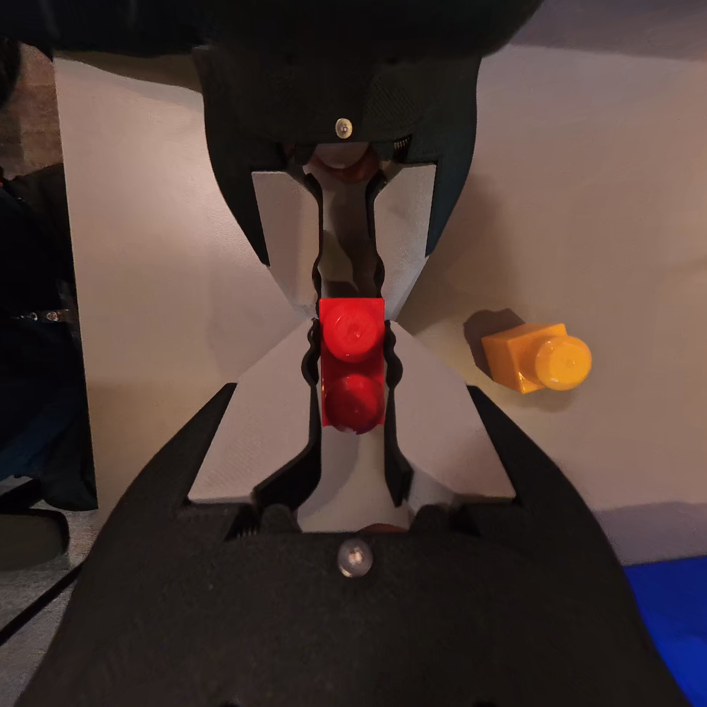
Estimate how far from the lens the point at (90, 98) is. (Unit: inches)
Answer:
Roughly 7.6 inches
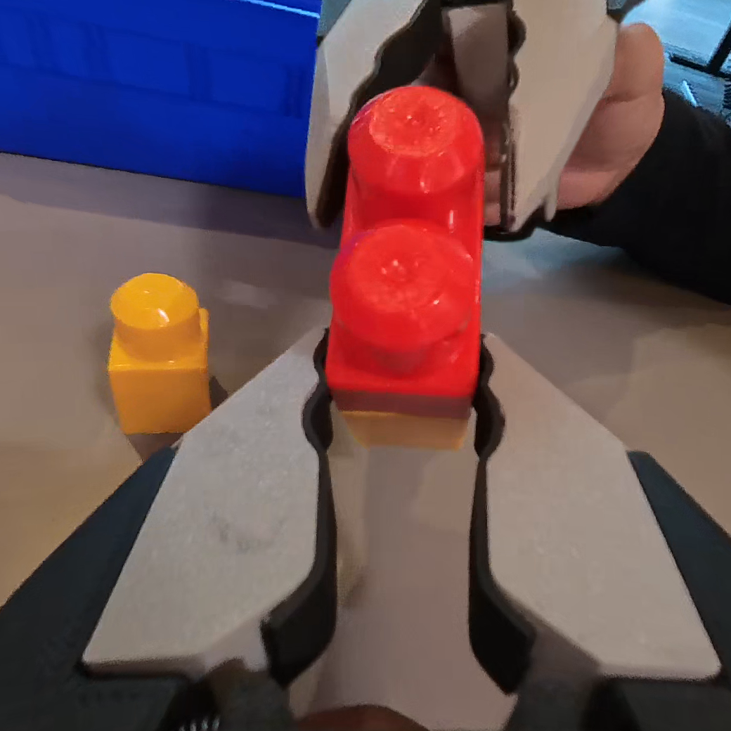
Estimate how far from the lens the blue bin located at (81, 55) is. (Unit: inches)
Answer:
Roughly 11.2 inches
